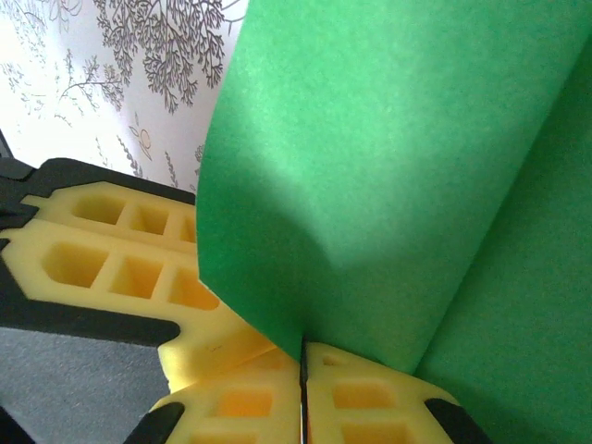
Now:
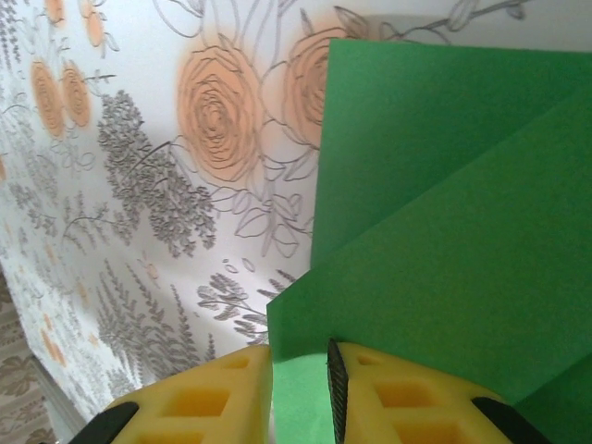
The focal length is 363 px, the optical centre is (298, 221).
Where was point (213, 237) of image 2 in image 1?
[220, 67]
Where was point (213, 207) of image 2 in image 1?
[223, 20]
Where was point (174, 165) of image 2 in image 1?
out of view
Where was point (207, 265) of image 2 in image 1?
[210, 112]
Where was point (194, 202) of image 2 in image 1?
[199, 19]
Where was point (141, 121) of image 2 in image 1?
out of view
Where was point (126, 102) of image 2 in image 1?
out of view
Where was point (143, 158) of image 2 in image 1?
out of view
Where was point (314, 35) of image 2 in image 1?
out of view
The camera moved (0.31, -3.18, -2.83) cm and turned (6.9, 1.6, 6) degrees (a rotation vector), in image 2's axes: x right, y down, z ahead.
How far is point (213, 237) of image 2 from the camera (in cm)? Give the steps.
Same point in image 1: (220, 67)
Lens distortion: small
Without the rotation = (220, 67) rotated by (-6.9, -1.6, -6) degrees = (200, 124)
Disparity in y = 124 - 237 = -113 px
Pixels from centre = 124 - 221 = -97 px
Depth = (focal length * move down - pixels from centre * move ahead) / disparity = (363 * (-3.18) - (-97) * (-2.83)) / (-113) = (-1154.34 - 274.51) / (-113) = -1428.85 / (-113) = 12.6 cm
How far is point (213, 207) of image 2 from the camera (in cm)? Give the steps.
Same point in image 1: (223, 20)
Lens distortion: small
Without the rotation = (223, 20) rotated by (-6.9, -1.6, -6) degrees = (199, 81)
Disparity in y = 81 - 207 = -126 px
Pixels from centre = 81 - 221 = -140 px
Depth = (focal length * move down - pixels from centre * move ahead) / disparity = (363 * (-3.18) - (-140) * (-2.83)) / (-126) = (-1154.34 - 396.2) / (-126) = -1550.54 / (-126) = 12.3 cm
